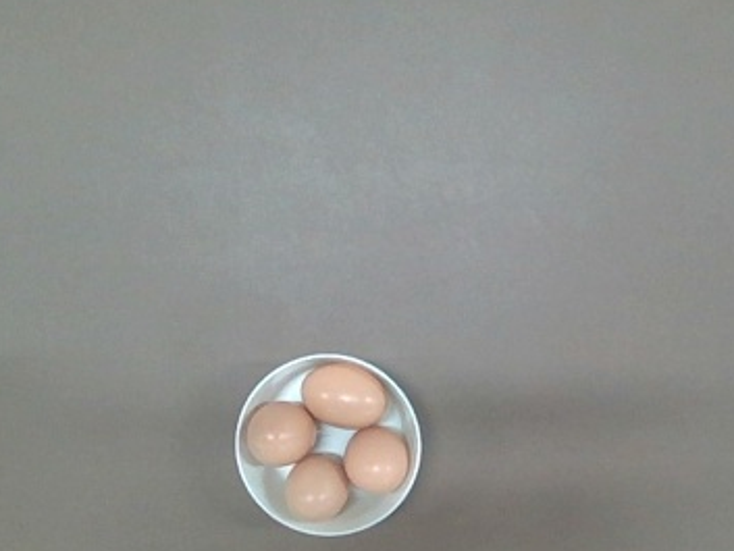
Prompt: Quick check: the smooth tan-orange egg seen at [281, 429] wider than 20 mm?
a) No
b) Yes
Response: b) Yes

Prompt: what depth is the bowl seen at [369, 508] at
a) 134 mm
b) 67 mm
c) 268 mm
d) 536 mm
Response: d) 536 mm

